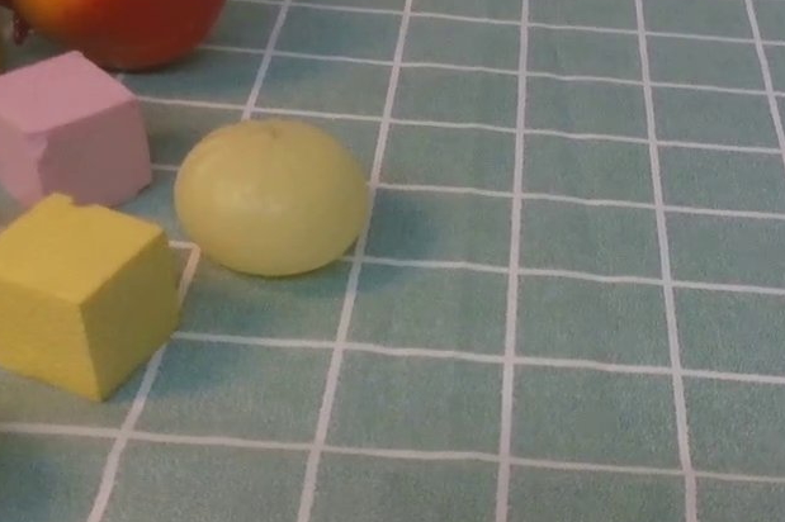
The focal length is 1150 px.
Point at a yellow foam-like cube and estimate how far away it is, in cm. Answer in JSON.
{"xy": [74, 275], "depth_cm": 28.4}
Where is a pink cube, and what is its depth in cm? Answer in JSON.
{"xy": [57, 110], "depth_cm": 33.7}
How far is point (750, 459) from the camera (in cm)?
30.5
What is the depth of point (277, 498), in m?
0.28
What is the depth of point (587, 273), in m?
0.36
